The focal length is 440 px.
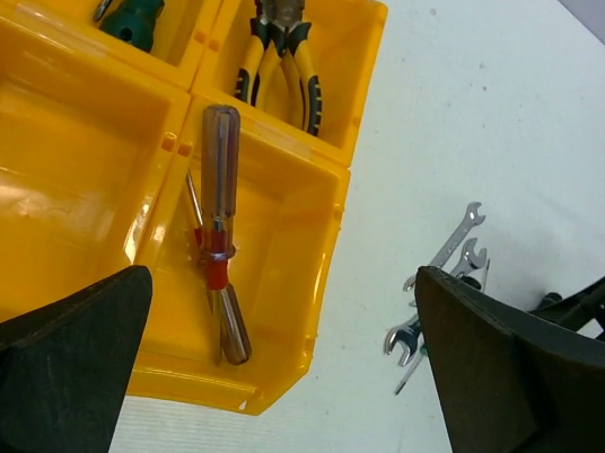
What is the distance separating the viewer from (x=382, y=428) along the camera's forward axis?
39.7cm

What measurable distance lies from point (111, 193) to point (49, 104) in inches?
2.65

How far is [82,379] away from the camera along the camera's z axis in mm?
104

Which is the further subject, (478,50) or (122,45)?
(478,50)

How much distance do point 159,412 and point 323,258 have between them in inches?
6.19

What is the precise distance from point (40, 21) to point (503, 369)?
251 mm

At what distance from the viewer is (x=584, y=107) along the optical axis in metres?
0.626

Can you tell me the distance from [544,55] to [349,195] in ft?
1.287

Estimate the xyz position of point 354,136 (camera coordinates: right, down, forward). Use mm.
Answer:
(37, -63, 312)

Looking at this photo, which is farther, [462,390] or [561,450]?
[462,390]

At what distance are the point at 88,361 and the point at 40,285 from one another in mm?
199

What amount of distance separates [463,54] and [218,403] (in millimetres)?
448

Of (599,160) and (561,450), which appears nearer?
(561,450)

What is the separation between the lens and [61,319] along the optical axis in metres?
0.095

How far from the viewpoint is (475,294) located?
11.3 cm

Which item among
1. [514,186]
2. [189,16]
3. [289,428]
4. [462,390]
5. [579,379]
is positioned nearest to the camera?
[579,379]

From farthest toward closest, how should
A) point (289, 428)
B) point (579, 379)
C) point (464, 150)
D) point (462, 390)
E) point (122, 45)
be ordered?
point (464, 150) → point (289, 428) → point (122, 45) → point (462, 390) → point (579, 379)

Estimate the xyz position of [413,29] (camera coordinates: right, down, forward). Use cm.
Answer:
(11.8, -20.8, 46.4)

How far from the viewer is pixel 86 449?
4.14 inches

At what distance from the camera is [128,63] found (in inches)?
9.31

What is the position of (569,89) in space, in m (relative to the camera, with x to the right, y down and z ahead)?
(0.372, -0.191, 0.610)

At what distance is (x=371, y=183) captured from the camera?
0.417m

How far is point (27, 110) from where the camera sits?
275mm
